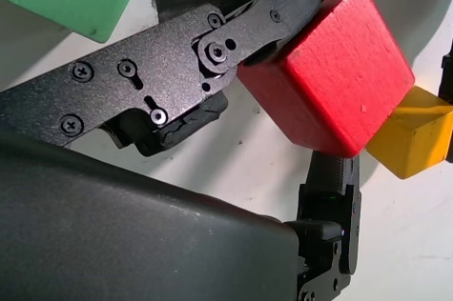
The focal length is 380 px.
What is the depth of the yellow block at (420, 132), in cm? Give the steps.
Physical size ≈ 6.4 cm
Endpoints: (391, 171), (444, 102)
Apparent size = √((444 - 391)² + (171 - 102)²) = 87 px
Distance from the camera = focal length × physical size / apparent size = 380 × 6.4 / 87 = 28.0 cm
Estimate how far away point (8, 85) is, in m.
0.175
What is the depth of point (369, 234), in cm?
40.0
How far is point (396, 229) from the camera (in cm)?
42.0
